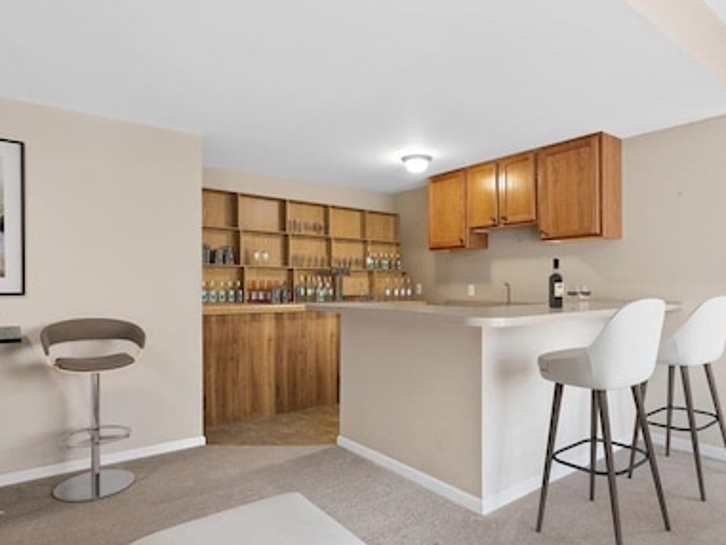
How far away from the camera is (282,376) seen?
484cm

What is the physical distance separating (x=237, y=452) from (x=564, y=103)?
11.0 feet

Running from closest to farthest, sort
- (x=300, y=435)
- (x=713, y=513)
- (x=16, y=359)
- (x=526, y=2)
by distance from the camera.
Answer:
(x=526, y=2)
(x=713, y=513)
(x=16, y=359)
(x=300, y=435)

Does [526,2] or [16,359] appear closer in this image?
[526,2]

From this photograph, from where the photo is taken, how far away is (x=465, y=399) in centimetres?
267

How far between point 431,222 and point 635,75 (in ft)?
8.93

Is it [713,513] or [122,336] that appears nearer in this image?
[713,513]

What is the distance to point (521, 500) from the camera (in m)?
2.67

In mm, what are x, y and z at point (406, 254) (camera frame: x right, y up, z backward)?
(591, 230, -6184)

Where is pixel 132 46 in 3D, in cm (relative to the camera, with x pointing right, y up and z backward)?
(-112, 111, -245)

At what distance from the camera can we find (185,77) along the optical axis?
9.17ft

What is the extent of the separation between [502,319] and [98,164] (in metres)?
2.90

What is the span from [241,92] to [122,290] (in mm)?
1625

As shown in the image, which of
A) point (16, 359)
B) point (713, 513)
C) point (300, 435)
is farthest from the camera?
point (300, 435)

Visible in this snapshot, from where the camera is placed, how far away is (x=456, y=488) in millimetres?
2693

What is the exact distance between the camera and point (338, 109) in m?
3.27

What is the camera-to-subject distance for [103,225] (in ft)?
11.2

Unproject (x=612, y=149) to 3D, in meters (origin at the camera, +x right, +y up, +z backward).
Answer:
(1.97, 0.96, -3.68)

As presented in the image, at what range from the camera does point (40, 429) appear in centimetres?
320

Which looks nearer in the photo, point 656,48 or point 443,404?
point 656,48

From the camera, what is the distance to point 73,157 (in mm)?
3324

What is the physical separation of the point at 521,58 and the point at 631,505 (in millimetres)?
2465

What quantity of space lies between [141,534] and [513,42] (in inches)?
119
